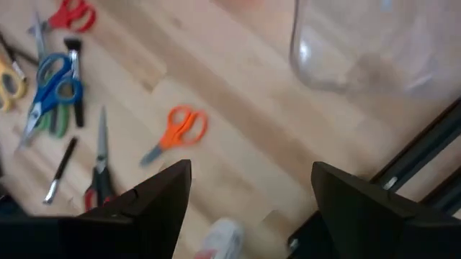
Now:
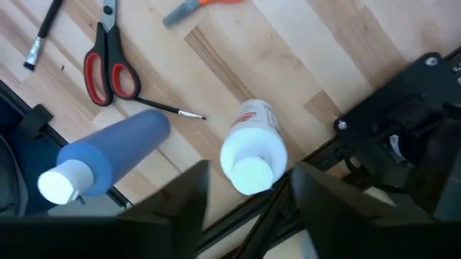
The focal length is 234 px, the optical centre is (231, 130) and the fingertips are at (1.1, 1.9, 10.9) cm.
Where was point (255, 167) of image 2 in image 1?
out of view
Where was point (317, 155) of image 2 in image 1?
out of view
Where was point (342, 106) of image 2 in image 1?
[295, 221]
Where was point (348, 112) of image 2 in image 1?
[302, 226]
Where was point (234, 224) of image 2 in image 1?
out of view
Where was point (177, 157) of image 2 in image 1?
out of view
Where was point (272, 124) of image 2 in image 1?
out of view
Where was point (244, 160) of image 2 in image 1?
out of view
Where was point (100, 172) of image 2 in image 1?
out of view
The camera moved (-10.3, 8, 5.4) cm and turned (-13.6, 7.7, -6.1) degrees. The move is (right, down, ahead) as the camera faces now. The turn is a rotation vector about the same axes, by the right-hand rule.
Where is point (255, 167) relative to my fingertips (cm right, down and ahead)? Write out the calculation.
Match in image 1: out of view, so can't triangulate
Depth by eye ≈ 14.8 cm
Right of the camera = (x - centre x) * depth / focal length = (255 - 231) * 14.8 / 234 = 1.5 cm
Down from the camera = (y - centre y) * depth / focal length = (167 - 130) * 14.8 / 234 = 2.3 cm
From the fingertips = (right, down, depth) - fingertips = (1.5, 2.3, 14.8) - (1.1, 1.9, 10.9) = (0.4, 0.4, 3.9) cm
Between the fingers? no
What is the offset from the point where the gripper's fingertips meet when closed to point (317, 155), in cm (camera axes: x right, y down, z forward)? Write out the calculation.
Match in image 1: out of view, so can't triangulate
Depth by eye ≈ 29.8 cm
Right of the camera = (x - centre x) * depth / focal length = (317 - 231) * 29.8 / 234 = 11.0 cm
Down from the camera = (y - centre y) * depth / focal length = (155 - 130) * 29.8 / 234 = 3.2 cm
From the fingertips = (right, down, depth) - fingertips = (11.0, 3.2, 29.8) - (1.1, 1.9, 10.9) = (9.9, 1.3, 18.9) cm
Between the fingers? no
